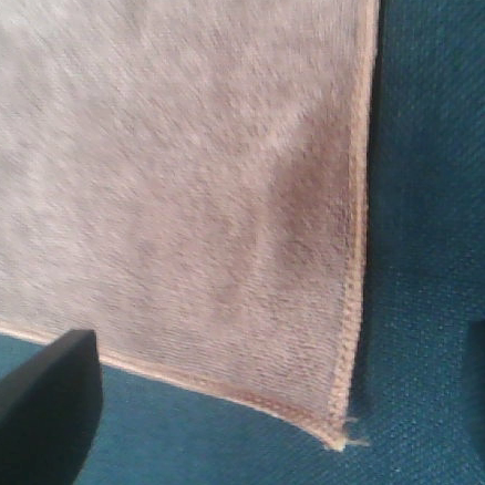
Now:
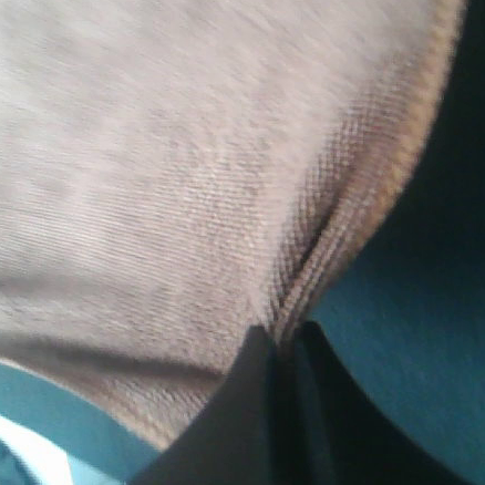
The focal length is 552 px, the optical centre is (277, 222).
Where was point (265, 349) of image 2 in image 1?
on the gripper
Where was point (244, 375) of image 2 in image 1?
on the gripper
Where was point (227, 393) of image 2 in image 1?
on the gripper
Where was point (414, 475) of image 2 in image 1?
on the gripper
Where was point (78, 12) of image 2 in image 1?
out of view
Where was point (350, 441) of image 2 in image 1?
on the gripper
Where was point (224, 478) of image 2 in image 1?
on the gripper
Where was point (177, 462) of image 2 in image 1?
on the gripper
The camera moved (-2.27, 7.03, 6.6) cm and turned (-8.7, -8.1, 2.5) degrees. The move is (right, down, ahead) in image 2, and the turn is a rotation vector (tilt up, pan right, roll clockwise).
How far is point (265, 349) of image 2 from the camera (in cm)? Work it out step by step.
In image 1: it moves with the camera, so can't triangulate
Depth ~ 10.3 cm
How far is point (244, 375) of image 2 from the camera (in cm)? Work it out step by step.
In image 1: it moves with the camera, so can't triangulate
Depth ~ 9.3 cm
